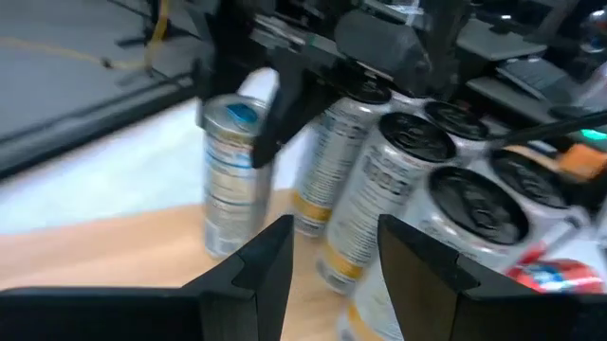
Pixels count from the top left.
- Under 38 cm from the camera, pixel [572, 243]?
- no
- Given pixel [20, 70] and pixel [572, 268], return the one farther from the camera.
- In this photo, of pixel [20, 70] and pixel [572, 268], the more distant one is pixel [20, 70].
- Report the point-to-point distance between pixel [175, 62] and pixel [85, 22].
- Straight-line distance, pixel [175, 62] to pixel [85, 22]: 94 cm.
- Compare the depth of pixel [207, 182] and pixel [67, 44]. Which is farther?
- As for pixel [207, 182] and pixel [67, 44], the farther away is pixel [67, 44].
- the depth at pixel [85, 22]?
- The distance from the camera to pixel [85, 22] is 258 cm.
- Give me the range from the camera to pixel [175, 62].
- The picture puts pixel [175, 62] at a depth of 243 cm.
